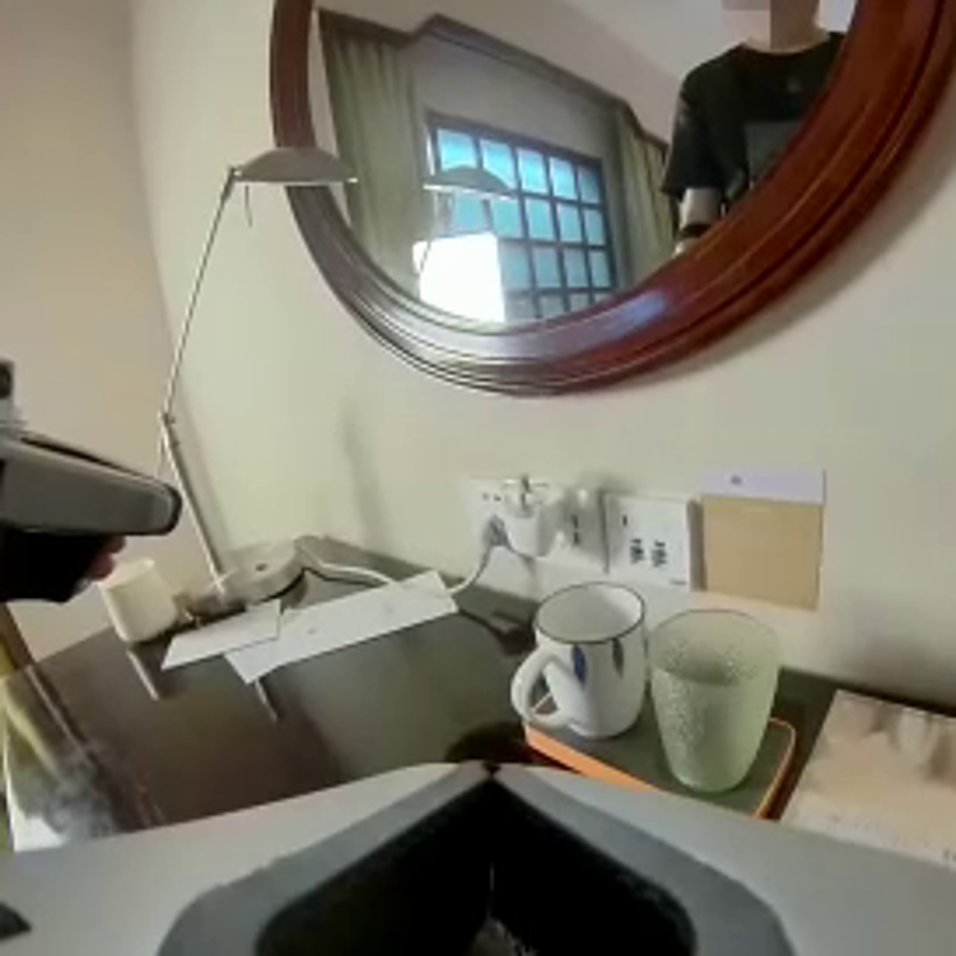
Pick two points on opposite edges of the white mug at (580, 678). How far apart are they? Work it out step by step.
True size ~ 10.7 cm
Opposite edges: (571, 730), (597, 586)
Size in the image = sqrt((597 - 571)**2 + (730 - 586)**2) = 146 px
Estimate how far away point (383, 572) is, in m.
0.745
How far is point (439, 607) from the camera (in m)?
0.620
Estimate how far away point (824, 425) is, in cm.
35.0
